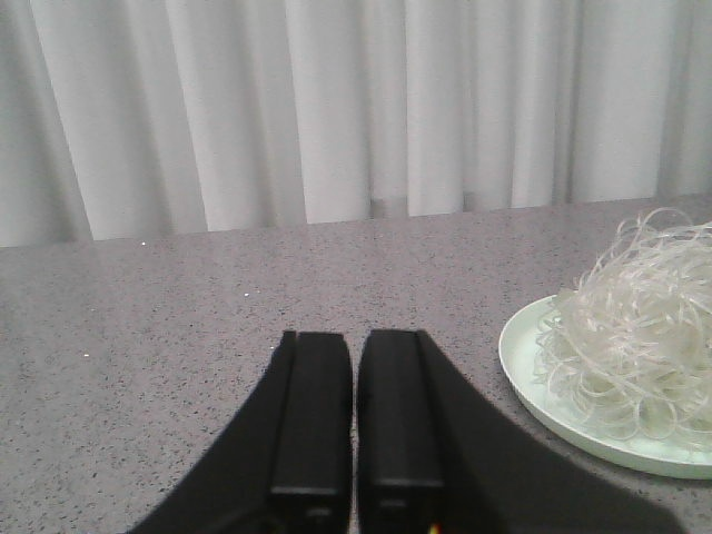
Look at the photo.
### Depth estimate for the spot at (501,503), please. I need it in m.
0.062 metres

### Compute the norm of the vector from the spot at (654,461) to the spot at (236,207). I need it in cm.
56.0 centimetres

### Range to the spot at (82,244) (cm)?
72.1 centimetres

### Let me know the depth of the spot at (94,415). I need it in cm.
38.8 centimetres

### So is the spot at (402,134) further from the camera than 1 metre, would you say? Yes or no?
no

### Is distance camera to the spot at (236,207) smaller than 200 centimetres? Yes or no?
yes

